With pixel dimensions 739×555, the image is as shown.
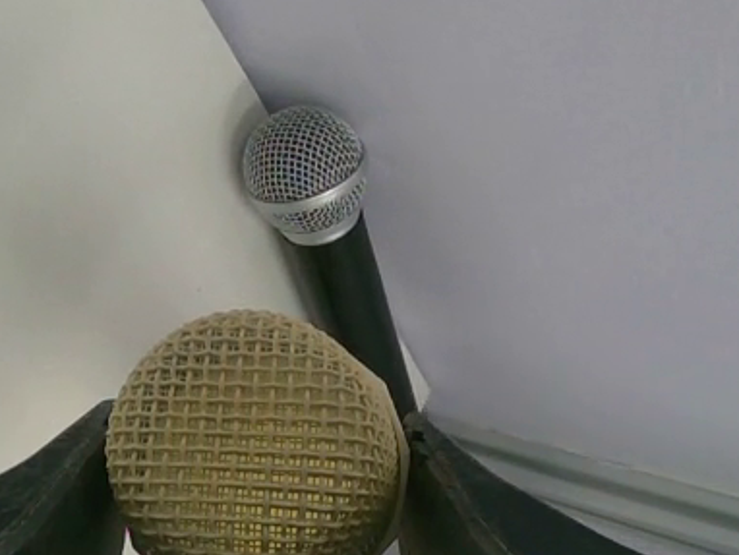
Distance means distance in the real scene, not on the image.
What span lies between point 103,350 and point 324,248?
10.3 cm

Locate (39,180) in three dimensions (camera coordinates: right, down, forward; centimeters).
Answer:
(-10.8, -3.2, 23.9)

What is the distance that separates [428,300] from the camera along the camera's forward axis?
1.353 ft

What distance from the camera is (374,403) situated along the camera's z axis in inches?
4.69

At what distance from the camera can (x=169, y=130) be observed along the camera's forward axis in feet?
0.928

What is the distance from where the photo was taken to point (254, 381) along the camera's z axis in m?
0.113

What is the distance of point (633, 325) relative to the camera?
1.153ft

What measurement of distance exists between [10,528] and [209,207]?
23.5 cm

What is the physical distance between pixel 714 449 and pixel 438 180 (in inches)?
8.34

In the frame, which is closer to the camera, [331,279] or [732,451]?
[331,279]

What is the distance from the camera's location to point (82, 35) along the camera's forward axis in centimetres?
24.6

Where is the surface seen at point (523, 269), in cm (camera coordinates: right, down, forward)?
(6.8, -0.3, 35.3)

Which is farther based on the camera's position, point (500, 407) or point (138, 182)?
point (500, 407)

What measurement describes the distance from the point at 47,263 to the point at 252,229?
10.3cm

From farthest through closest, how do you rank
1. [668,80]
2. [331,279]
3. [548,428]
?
1. [548,428]
2. [331,279]
3. [668,80]

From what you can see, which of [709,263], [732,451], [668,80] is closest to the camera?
[668,80]

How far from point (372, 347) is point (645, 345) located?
0.123 m

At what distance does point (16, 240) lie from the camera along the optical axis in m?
0.234

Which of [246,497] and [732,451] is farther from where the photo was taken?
[732,451]

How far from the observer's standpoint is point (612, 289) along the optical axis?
33.6 centimetres

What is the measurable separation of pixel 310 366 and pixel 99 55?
0.182 m

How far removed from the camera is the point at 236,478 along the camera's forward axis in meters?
0.109

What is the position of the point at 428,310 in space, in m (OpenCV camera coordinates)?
(0.031, 0.018, 0.420)
